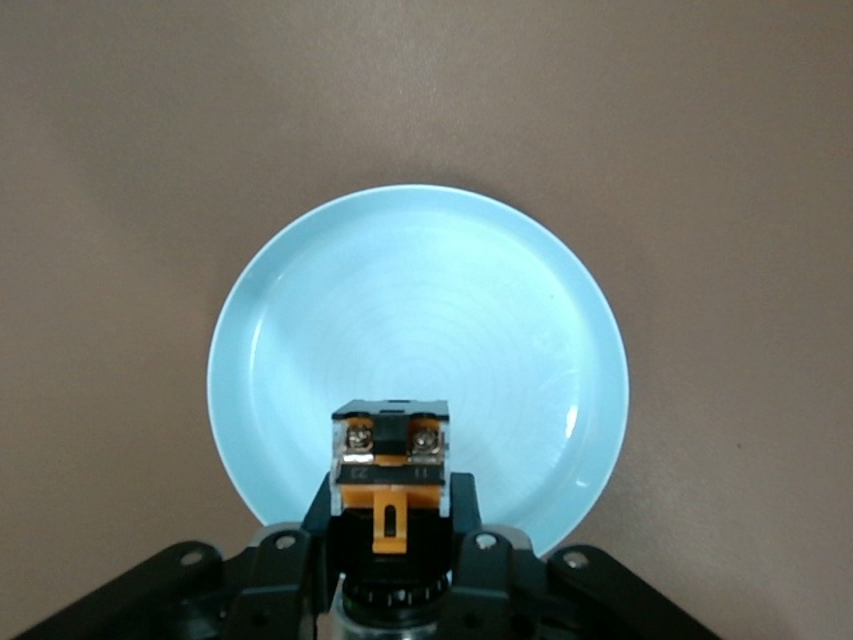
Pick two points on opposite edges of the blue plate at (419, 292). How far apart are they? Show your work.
Real size: about 18.2 cm
Edges: (212, 340), (627, 384)
Apparent size = sqrt((627 - 212)^2 + (384 - 340)^2) = 417 px
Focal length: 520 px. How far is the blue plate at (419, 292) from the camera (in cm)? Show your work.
Depth = focal length * real size / apparent size = 520 * 18.2 / 417 = 22.7 cm
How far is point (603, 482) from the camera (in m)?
0.230
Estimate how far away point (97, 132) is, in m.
0.233
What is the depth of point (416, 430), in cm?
14.4
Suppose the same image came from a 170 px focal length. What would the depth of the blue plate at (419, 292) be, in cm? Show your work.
Depth = focal length * real size / apparent size = 170 * 18.2 / 417 = 7.4 cm
